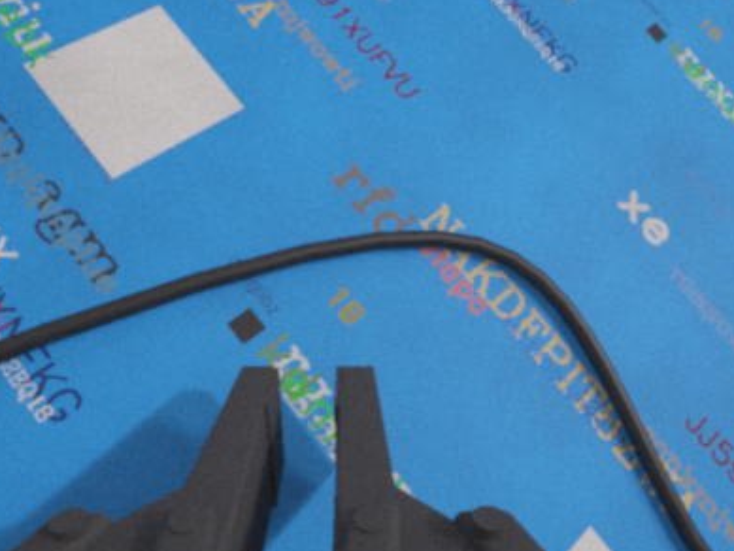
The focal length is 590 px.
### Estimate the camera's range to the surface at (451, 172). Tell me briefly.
Around 6.7 inches.

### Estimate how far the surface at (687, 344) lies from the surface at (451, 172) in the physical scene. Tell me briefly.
roughly 3.3 inches

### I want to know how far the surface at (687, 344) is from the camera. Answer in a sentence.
It's about 6.7 inches away.

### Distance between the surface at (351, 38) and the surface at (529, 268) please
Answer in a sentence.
It comes to 3.4 inches.

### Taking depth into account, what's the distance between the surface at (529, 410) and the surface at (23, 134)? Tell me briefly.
About 5.6 inches, straight-line.

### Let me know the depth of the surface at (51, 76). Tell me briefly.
About 5.9 inches from the camera.

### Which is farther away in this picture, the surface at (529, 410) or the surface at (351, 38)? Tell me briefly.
Farther: the surface at (351, 38)

